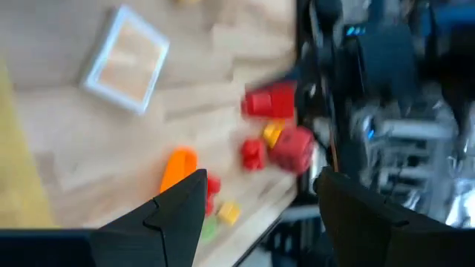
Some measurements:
Question: What's the z-distance of the red block at pixel 253,149 from the camera?
A. 0.31 m
B. 0.21 m
C. 0.68 m
D. 0.46 m
Answer: D

Question: How far should the jaws open to grab the red block at pixel 253,149?
A. 0.05 m
B. 0.02 m
Answer: A

